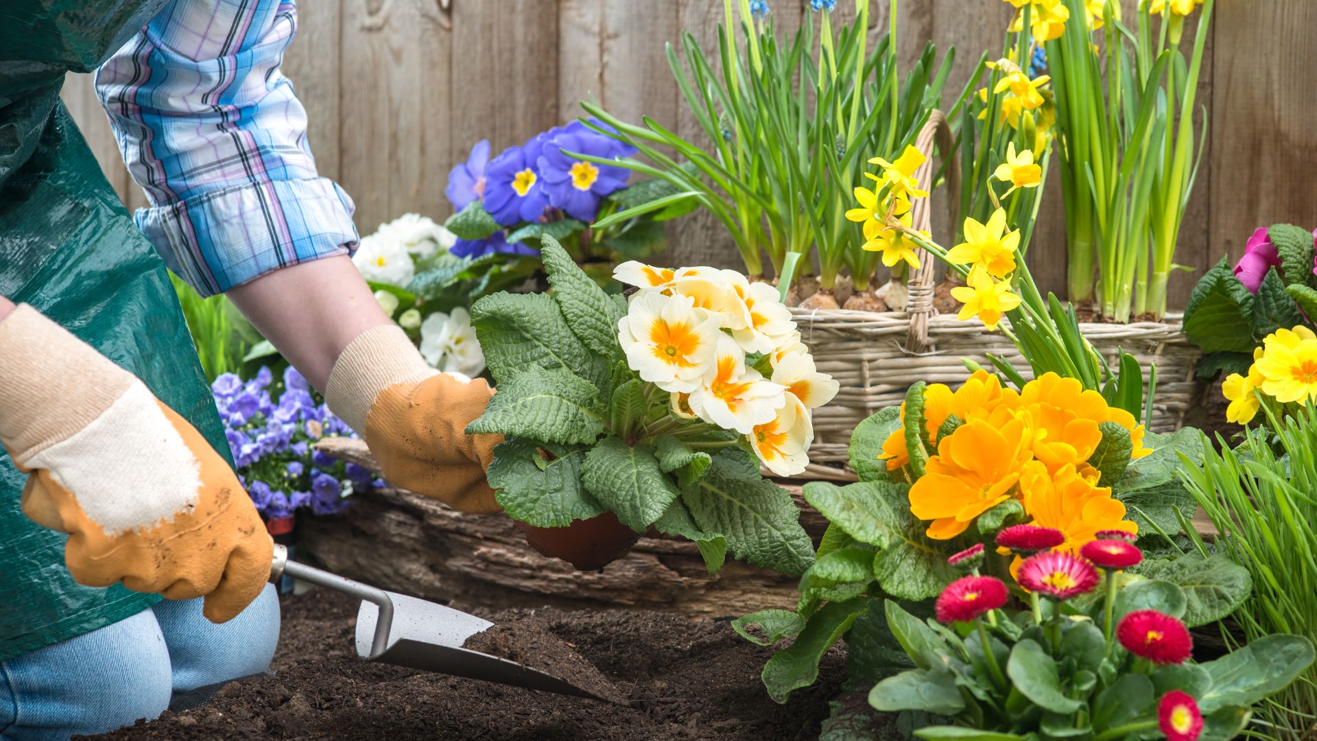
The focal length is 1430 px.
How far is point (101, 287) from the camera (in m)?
0.852
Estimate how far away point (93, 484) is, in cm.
67.0
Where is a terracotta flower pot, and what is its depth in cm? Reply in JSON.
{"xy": [582, 540], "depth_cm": 79.0}
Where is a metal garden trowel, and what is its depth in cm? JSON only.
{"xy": [420, 632], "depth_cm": 83.6}
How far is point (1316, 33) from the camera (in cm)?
108.8
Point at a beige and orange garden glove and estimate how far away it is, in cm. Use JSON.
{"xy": [415, 418], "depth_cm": 83.0}
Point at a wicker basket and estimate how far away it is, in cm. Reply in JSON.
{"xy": [950, 340], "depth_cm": 94.9}
